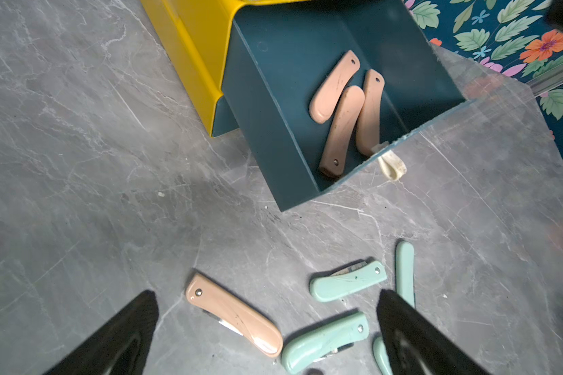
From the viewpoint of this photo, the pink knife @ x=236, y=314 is 0.203 m away.
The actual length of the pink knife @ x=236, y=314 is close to 0.103 m.
